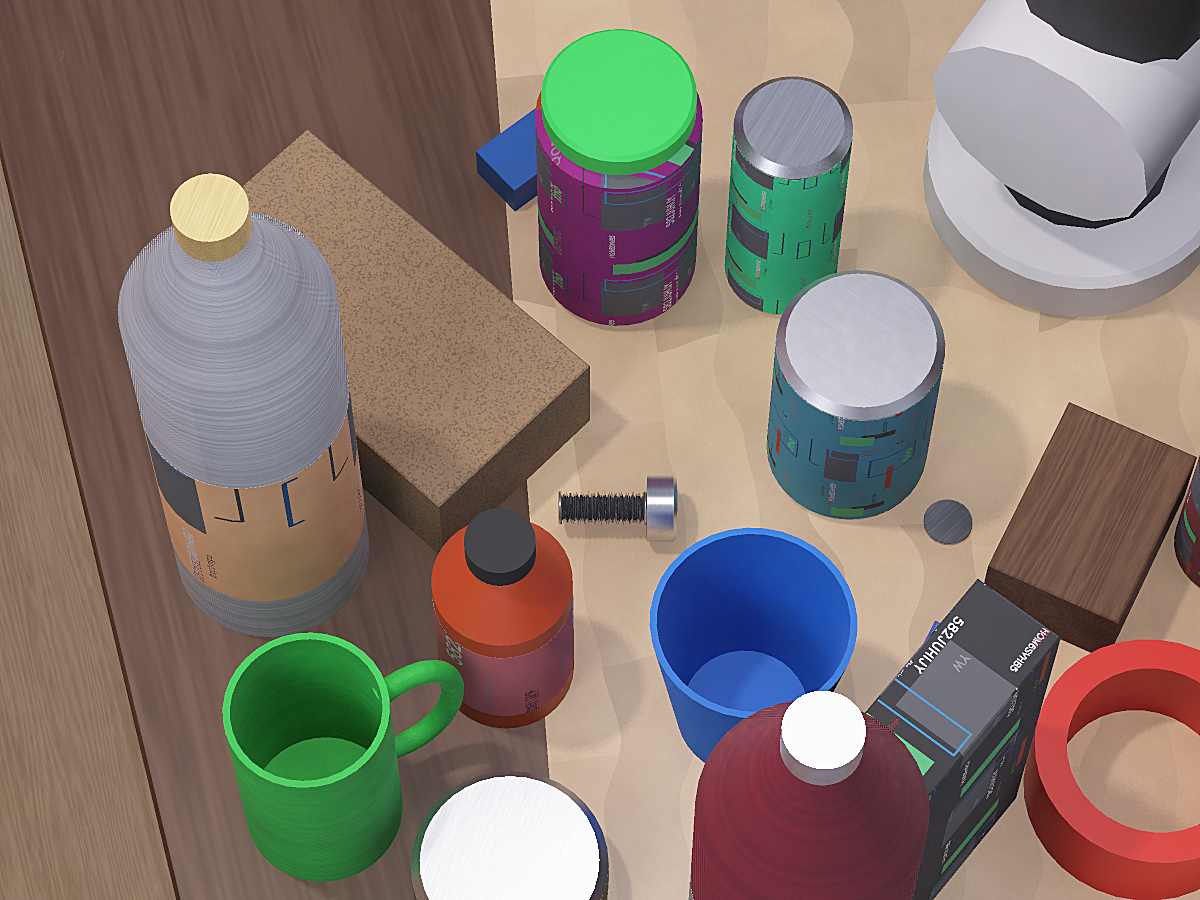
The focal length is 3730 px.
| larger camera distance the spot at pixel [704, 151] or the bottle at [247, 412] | the spot at pixel [704, 151] |
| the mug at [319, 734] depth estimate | 1.65 m |
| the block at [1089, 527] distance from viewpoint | 1.66 m |
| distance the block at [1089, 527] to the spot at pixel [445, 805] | 0.31 m |
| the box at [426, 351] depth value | 1.68 m |
